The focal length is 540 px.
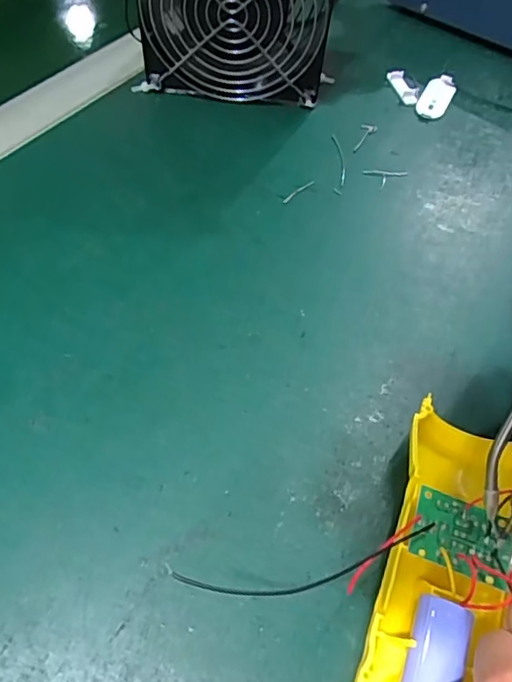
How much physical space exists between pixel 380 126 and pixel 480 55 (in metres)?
0.13

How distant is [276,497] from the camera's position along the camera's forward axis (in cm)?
23.2

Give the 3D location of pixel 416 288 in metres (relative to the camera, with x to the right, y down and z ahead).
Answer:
(0.088, -0.029, 0.294)

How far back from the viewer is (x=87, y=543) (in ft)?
0.71

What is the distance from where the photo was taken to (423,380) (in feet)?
0.87

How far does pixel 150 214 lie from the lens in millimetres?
313

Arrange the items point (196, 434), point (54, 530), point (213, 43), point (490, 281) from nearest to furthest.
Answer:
point (54, 530)
point (196, 434)
point (490, 281)
point (213, 43)

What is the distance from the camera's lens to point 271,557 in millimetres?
220

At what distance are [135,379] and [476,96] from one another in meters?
0.32

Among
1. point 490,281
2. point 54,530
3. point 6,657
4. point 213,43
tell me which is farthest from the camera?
point 213,43

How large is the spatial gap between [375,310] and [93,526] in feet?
0.56

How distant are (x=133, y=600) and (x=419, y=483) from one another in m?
0.12

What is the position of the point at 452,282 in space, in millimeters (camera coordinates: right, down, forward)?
(109, -33, 296)

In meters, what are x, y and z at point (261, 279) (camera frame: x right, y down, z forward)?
(0.003, -0.034, 0.291)

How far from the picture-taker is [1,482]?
0.752ft

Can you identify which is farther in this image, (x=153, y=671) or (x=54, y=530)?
(x=54, y=530)

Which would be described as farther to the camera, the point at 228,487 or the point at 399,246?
the point at 399,246

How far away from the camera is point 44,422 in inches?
9.61

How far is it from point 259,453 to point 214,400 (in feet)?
0.11

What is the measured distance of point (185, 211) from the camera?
1.043 ft

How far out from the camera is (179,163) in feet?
1.10

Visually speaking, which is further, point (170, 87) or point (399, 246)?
point (170, 87)

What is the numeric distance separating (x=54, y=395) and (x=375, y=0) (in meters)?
0.43
